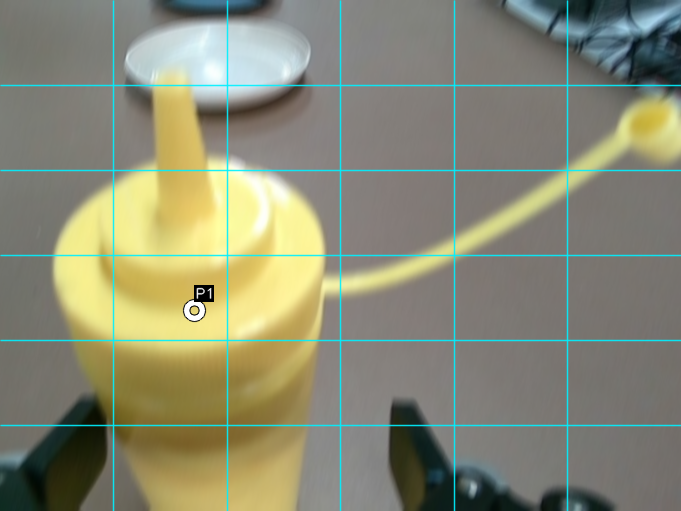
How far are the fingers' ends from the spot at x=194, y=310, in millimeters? 85 millimeters.
